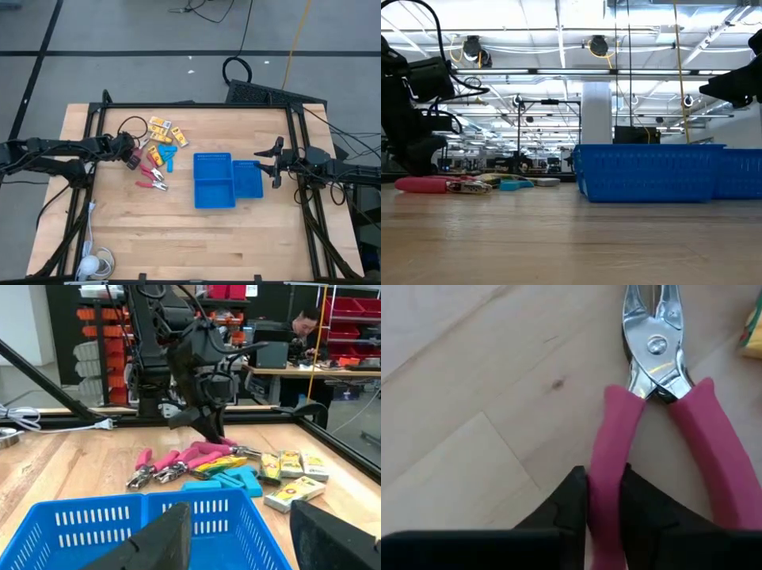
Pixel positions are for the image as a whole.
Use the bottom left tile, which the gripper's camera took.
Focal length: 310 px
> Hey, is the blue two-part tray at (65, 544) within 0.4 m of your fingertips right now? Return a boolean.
true
